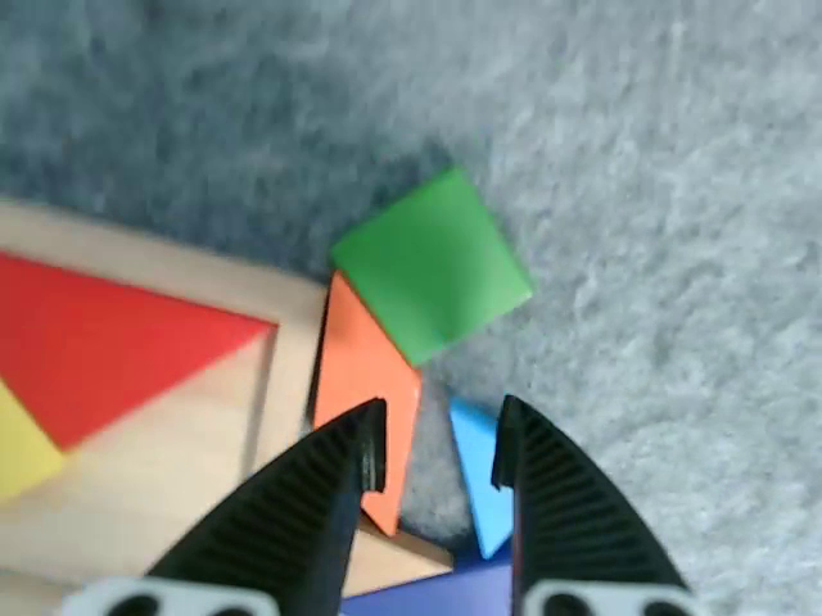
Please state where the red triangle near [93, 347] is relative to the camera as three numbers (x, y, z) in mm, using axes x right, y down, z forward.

(-81, 9, 141)

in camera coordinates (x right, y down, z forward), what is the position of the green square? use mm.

(1, -10, 133)

